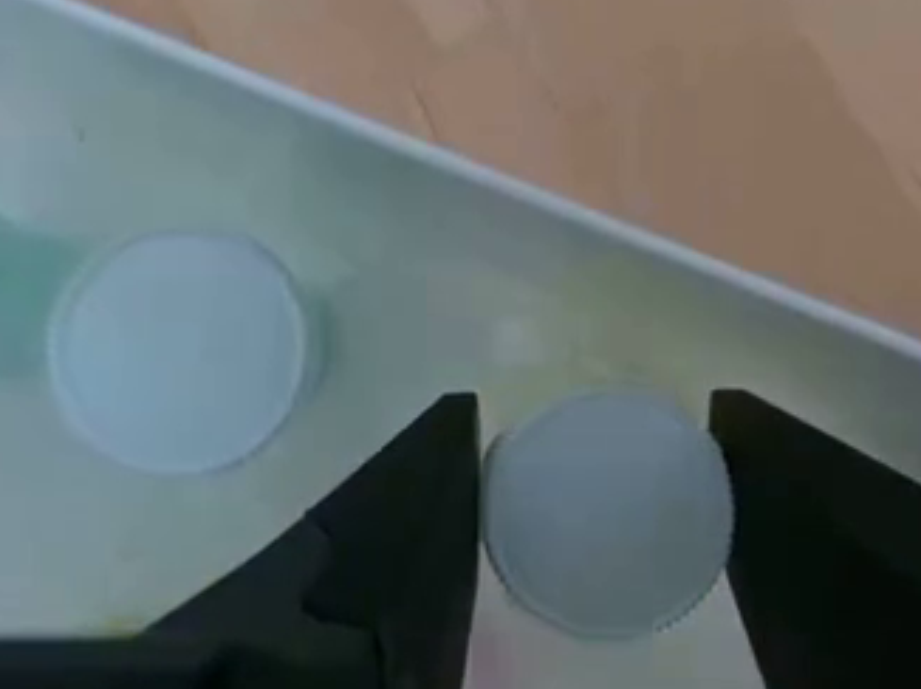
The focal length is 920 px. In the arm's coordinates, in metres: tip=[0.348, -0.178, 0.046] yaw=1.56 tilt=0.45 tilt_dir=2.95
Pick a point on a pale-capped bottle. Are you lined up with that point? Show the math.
Pale-capped bottle: pixel (600, 515)
Where the gripper would land: (600, 438)
Offset right in the picture: about -0.003 m
Offset up in the picture: about -0.006 m
Picture right, in the arm's axes = (cos(yaw), sin(yaw)) = (cos(1.56), sin(1.56)) = (0.011, 1.000)
Picture up, in the arm's axes = (-sin(yaw), cos(yaw)) = (-1.000, 0.011)
Move = offset right * picture right + offset up * picture up = -0.003 * (0.011, 1.000) + (-0.006) * (-1.000, 0.011) = (0.006, -0.003) m
Target = tip + move = (0.348, -0.178) + (0.006, -0.003) = (0.354, -0.181) m
Length of the move = sqrt(0.006^2 + (-0.003)^2) = 0.007 m
Lined up (within 0.02 m)? 0.007 < 0.02, so yes
